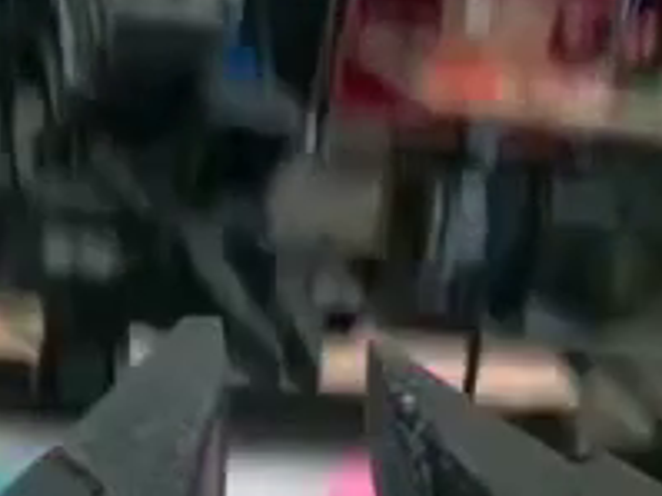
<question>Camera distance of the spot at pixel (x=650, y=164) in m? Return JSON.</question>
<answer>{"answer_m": 3.5}</answer>
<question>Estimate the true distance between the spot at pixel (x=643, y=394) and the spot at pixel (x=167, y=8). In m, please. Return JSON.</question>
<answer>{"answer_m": 2.6}</answer>
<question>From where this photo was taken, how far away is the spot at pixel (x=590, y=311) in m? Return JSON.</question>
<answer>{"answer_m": 3.1}</answer>
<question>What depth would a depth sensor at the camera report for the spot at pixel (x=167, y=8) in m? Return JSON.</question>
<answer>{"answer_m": 0.5}</answer>
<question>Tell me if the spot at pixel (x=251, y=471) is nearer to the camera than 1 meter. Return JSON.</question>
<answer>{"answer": true}</answer>
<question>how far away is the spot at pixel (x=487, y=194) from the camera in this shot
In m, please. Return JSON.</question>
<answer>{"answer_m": 2.9}</answer>
